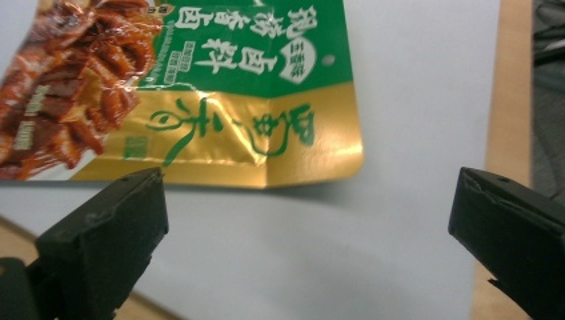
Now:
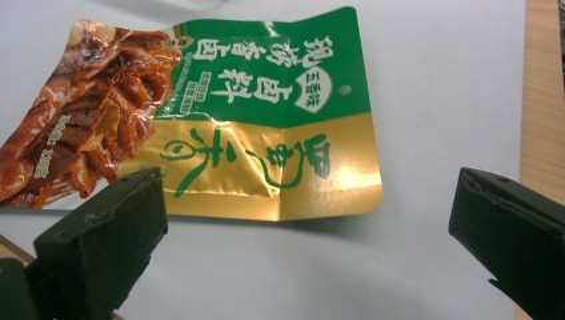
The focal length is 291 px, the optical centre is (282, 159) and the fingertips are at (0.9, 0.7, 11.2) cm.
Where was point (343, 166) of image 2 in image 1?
[326, 134]
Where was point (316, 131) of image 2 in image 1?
[300, 101]
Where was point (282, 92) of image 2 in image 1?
[266, 62]
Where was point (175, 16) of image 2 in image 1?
out of view
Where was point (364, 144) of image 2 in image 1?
[346, 113]
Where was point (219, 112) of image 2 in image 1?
[204, 83]
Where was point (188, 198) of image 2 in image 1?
[177, 167]
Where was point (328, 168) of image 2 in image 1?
[312, 137]
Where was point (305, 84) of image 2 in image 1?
[290, 55]
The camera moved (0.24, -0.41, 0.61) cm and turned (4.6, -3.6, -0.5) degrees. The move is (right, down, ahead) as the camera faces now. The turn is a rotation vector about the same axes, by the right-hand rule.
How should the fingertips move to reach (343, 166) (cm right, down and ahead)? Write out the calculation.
Same point in image 1: (326, 134)
Lens distortion: small
Without the rotation = (326, 134) rotated by (-4.6, 3.6, 0.5) degrees = (345, 158)
Parallax in y = 158 - 166 = -8 px, too small to triangulate
Depth ~ 15.3 cm
Right of the camera = (x - centre x) * depth / focal length = (343 - 282) * 15.3 / 291 = 3.2 cm
Down from the camera = (y - centre y) * depth / focal length = (166 - 159) * 15.3 / 291 = 0.4 cm
From the fingertips = (right, down, depth) - fingertips = (3.2, 0.4, 15.3) - (0.9, 0.7, 11.2) = (2.3, -0.3, 4.1) cm
Between the fingers? no
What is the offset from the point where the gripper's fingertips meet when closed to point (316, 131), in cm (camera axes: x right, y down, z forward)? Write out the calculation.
Same point in image 1: (300, 101)
Lens distortion: small
Without the rotation = (300, 101) rotated by (-4.6, 3.6, 0.5) degrees = (319, 125)
Parallax in y = 125 - 131 = -6 px, too small to triangulate
Depth ~ 17.0 cm
Right of the camera = (x - centre x) * depth / focal length = (316 - 282) * 17.0 / 291 = 2.0 cm
Down from the camera = (y - centre y) * depth / focal length = (131 - 159) * 17.0 / 291 = -1.6 cm
From the fingertips = (right, down, depth) - fingertips = (2.0, -1.6, 17.0) - (0.9, 0.7, 11.2) = (1.1, -2.3, 5.8) cm
Between the fingers? no
